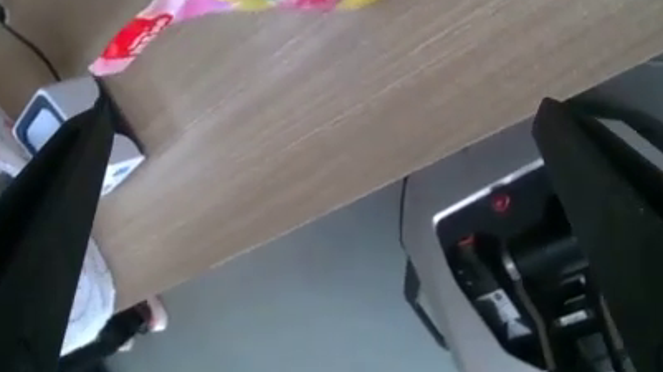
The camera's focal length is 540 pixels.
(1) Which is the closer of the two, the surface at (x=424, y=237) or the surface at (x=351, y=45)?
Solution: surface at (x=351, y=45)
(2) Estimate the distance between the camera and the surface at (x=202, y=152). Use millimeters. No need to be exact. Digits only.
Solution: 505
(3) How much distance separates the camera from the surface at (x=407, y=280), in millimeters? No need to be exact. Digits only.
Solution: 1267
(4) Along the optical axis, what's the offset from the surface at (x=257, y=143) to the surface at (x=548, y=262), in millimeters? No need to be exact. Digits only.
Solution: 543
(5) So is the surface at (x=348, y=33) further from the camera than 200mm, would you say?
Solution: yep
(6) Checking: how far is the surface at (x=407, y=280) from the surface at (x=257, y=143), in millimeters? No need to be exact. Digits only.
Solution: 868
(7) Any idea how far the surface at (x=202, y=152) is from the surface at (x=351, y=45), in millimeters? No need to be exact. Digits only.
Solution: 189
